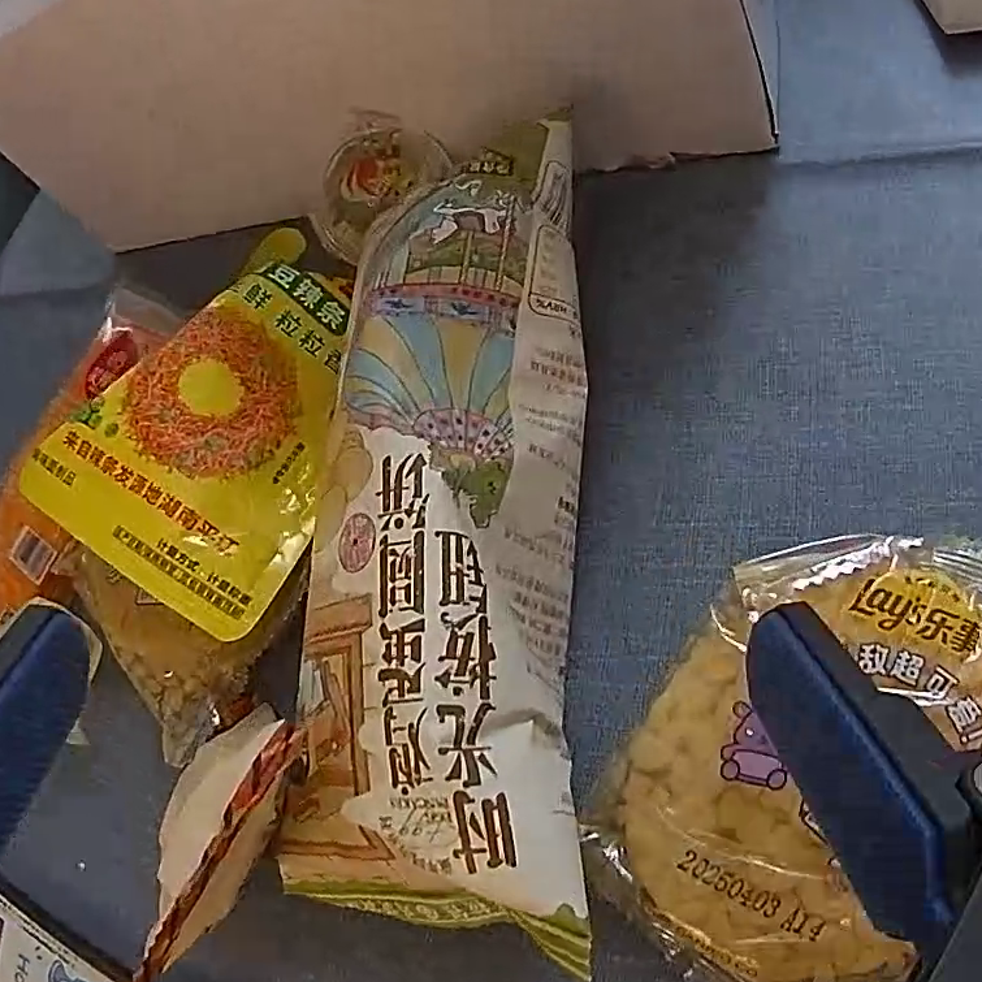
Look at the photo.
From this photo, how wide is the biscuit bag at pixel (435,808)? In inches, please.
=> 2.1 in.
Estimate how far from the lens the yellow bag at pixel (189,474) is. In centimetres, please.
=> 19.2 cm.
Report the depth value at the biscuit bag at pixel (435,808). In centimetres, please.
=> 11.8 cm.
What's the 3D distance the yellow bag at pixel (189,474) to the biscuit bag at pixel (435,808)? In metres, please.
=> 0.105 m.
